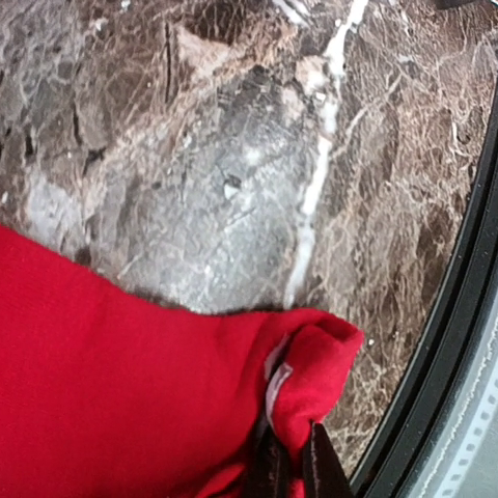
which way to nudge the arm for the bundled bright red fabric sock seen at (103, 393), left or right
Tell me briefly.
The bundled bright red fabric sock seen at (103, 393) is positioned to the gripper's left.
